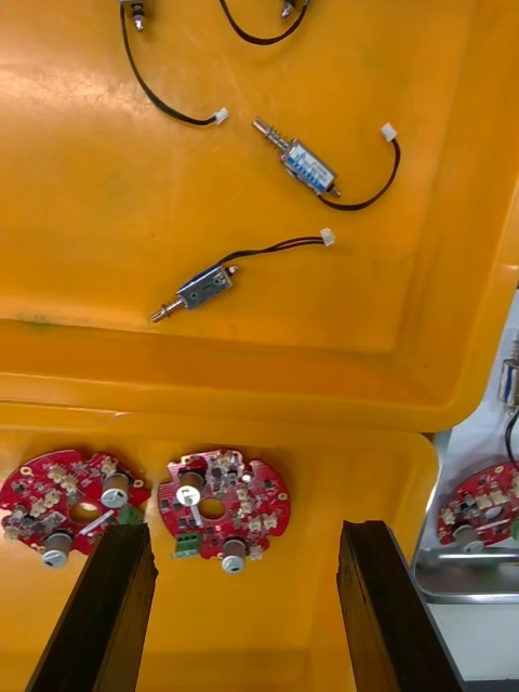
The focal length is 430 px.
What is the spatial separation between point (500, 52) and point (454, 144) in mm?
44

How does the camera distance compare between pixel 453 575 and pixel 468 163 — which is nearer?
pixel 468 163

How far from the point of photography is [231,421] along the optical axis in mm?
212

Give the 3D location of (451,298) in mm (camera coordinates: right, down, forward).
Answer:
(110, -20, 230)

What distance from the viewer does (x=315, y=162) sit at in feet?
0.74

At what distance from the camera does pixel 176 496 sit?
0.29 metres

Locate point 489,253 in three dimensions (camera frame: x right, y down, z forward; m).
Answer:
(0.116, -0.039, 0.203)

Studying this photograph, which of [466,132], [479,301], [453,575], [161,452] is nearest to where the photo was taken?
[479,301]

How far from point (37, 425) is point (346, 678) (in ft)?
0.86

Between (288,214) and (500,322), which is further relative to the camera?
(288,214)

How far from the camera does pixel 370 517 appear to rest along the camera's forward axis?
273mm

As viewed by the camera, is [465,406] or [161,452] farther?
[161,452]

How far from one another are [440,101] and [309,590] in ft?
1.17

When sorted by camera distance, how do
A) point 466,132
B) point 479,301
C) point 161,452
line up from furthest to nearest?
point 161,452 > point 466,132 > point 479,301

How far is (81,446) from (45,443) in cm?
2.3

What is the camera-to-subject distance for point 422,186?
251 mm

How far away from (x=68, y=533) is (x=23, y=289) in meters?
0.17

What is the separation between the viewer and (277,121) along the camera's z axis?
23.2 cm

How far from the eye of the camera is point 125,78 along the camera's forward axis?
0.22 meters

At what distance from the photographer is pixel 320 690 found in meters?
0.32

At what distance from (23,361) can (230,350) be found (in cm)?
11.2

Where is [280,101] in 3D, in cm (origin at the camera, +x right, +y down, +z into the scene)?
(1.7, -12.7, 22.9)

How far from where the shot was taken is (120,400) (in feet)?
0.66
